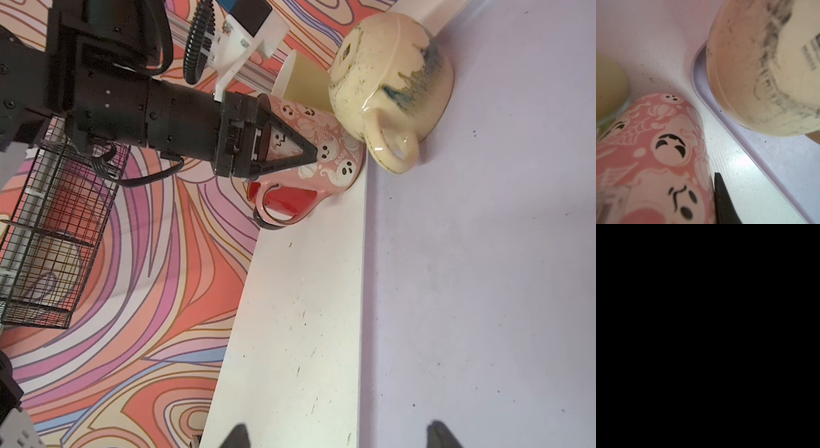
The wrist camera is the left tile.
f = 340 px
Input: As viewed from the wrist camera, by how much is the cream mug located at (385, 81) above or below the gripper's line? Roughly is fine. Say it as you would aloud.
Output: seventy-six millimetres up
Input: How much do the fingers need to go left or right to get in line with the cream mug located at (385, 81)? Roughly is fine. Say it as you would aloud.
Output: forty-six millimetres to the right
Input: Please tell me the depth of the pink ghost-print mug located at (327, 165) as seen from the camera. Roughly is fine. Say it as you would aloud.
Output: three hundred seventy-six millimetres
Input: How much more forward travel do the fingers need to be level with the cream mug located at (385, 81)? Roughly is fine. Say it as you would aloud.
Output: two hundred thirty-one millimetres
